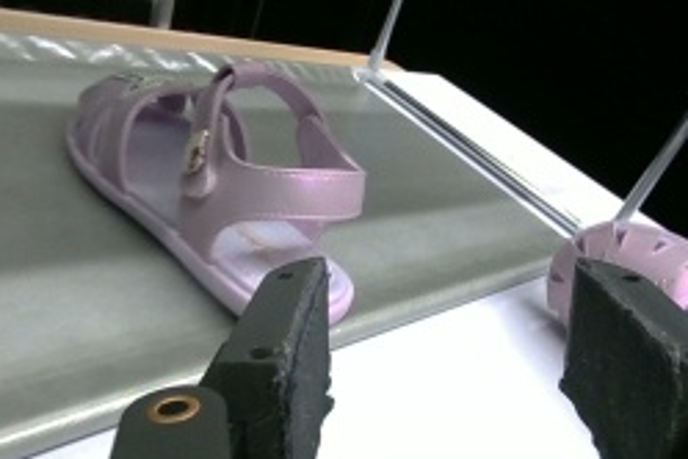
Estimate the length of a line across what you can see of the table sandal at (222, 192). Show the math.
True size ≈ 8.4 cm
Edge pixels: (171, 249), (309, 98)
Size in pixels = √((309 - 171)² + (249 - 98)²) = 205 px
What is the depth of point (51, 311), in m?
0.199
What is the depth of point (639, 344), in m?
0.081
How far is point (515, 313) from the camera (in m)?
0.313
